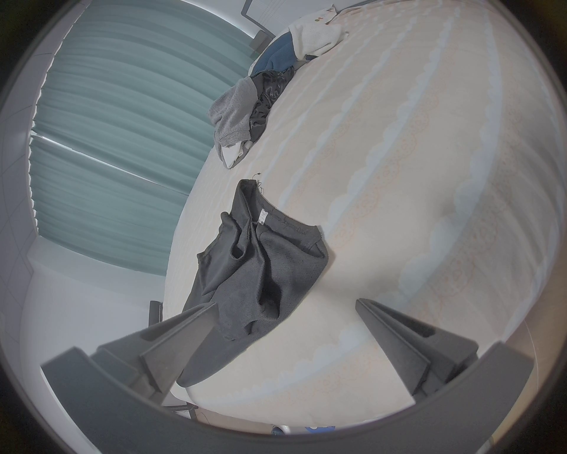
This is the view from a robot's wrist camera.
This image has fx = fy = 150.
Going by depth from the camera, is the spot at pixel 270,93 the nearer one relative to the spot at pixel 384,200? (Y/N) Answer: N.
Find the depth of the spot at pixel 232,234. Give it in cm. Answer: 23.7 cm.
Is the spot at pixel 361,228 farther from the camera than the spot at pixel 248,211? (Y/N) Answer: N.
depth of the spot at pixel 225,275
Give it in cm. Answer: 20.1 cm.
How far is the spot at pixel 396,139 from where the picture was taken? Give it in cm. Answer: 9.7 cm.
